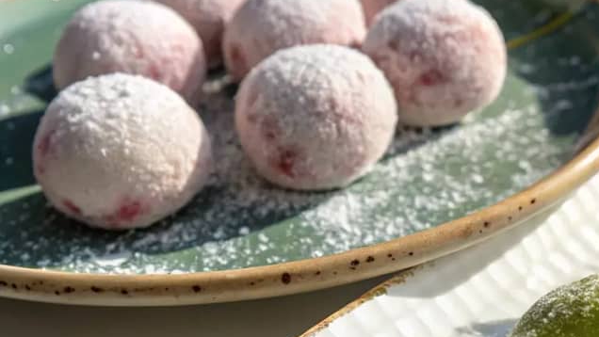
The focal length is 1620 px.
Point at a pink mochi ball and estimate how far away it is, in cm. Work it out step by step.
Position in the image: (120, 152)
Edges: (33, 152), (210, 153)
Apparent span = sqrt((210 - 33)^2 + (153 - 152)^2) = 177 px
True span ≈ 4.6 cm
Distance from the camera = focal length * true span / apparent span = 1620 * 4.6 / 177 = 42.1 cm
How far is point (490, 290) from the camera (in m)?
0.397
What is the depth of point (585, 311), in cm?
35.9
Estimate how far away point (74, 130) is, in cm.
41.8
